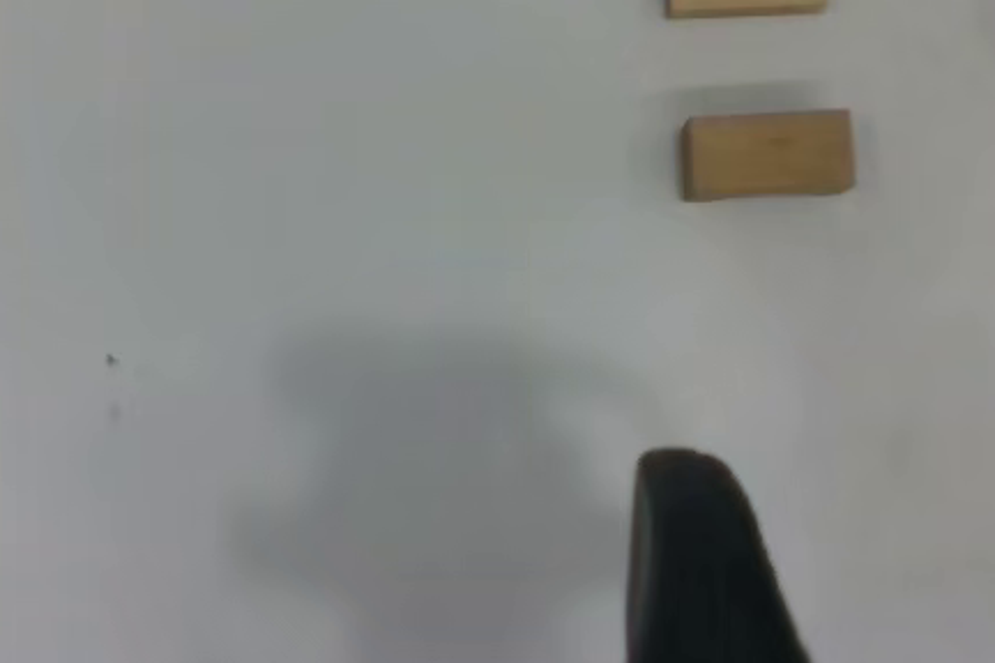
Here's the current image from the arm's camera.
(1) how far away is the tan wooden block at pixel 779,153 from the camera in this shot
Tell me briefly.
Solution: I'd say 0.545 m.
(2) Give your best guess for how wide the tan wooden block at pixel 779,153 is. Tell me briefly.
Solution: Something like 0.031 m.
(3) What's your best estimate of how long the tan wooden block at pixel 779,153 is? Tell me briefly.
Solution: Estimated 0.064 m.
